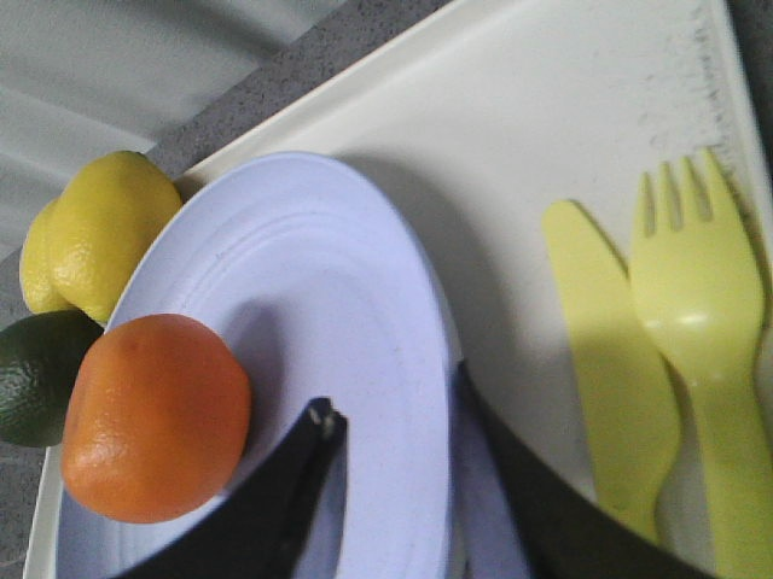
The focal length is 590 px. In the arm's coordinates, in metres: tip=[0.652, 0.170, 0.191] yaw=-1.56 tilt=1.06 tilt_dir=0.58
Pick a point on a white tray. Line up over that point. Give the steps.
White tray: at (505, 107)
Where the gripper would land: (550, 468)
Gap right in the image ≈ 0.005 m, ignoring height (the point only appears left of the landing spot because of the viewpoint)
Gap up in the image ≈ 0.113 m
Image right, in the arm's axes = (cos(yaw), sin(yaw)) = (cos(-1.56), sin(-1.56)) = (0.011, -1.000)
Image up, in the arm's axes = (-sin(yaw), cos(yaw)) = (1.000, 0.011)
Move = gap right × image right + gap up × image up = 0.005 × (0.011, -1.000) + 0.113 × (1.000, 0.011) = (0.113, -0.004) m
Goal = tip + move = (0.652, 0.170) + (0.113, -0.004) = (0.765, 0.166) m
Length of the move = √(0.113² + (-0.004)²) = 0.113 m
Already lined up (within 0.02 m)? 0.113 ≥ 0.02, so no
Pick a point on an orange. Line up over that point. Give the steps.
Orange: at (157, 422)
Where the gripper would land: (550, 468)
Gap right in the image ≈ -0.100 m
Gap up in the image ≈ 0.020 m
Image right, in the arm's axes = (cos(yaw), sin(yaw)) = (cos(-1.56), sin(-1.56)) = (0.011, -1.000)
Image up, in the arm's axes = (-sin(yaw), cos(yaw)) = (1.000, 0.011)
Move = gap right × image right + gap up × image up = -0.100 × (0.011, -1.000) + 0.020 × (1.000, 0.011) = (0.019, 0.100) m
Goal = tip + move = (0.652, 0.170) + (0.019, 0.100) = (0.671, 0.270) m
Length of the move = √(0.019² + 0.100²) = 0.102 m
Already lined up (within 0.02 m)? 0.102 ≥ 0.02, so no
